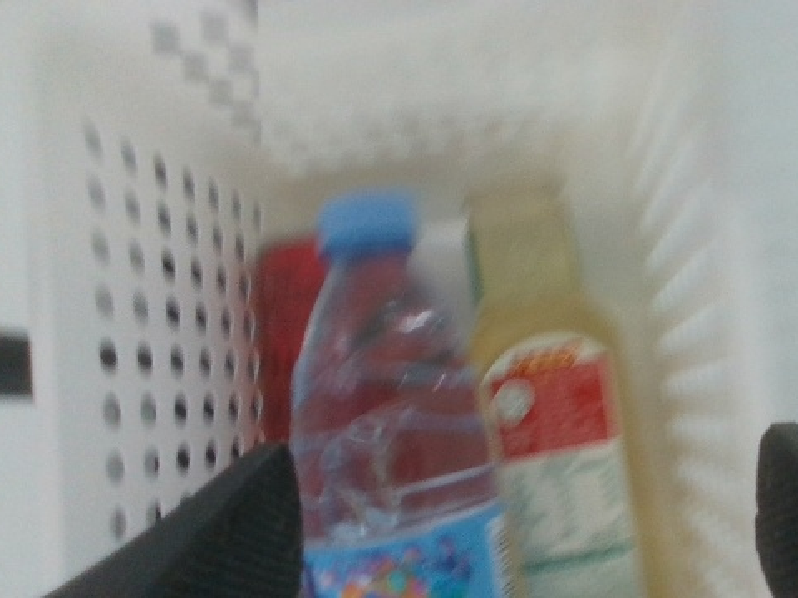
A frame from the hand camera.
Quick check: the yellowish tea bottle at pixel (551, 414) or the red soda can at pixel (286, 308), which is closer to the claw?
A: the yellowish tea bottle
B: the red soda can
A
